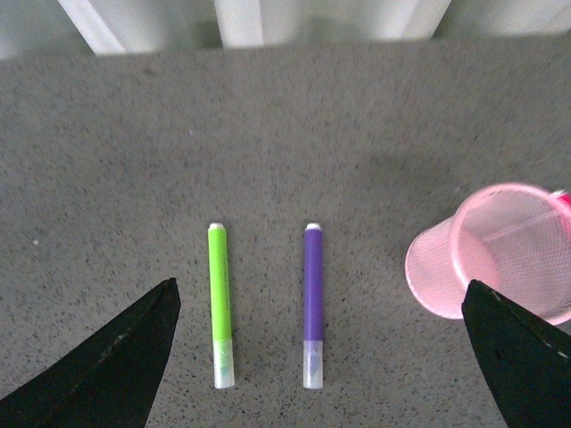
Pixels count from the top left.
**Question:** Do you disagree or agree: the gripper isn't to the right of the pink cup in the wrist camera image.
**Answer:** Agree.

**Question:** To slide the pink cup to the nearest side edge of the photo, which way should it move, right or left?
**Answer:** Right.

